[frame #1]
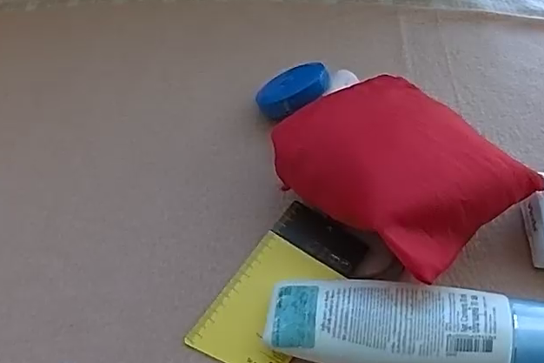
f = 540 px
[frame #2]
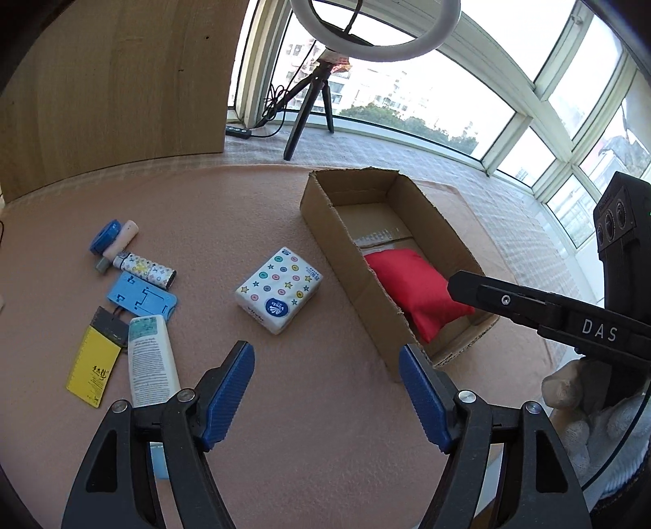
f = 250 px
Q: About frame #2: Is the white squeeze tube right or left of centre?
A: Left
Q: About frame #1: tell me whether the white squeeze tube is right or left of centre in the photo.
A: Right
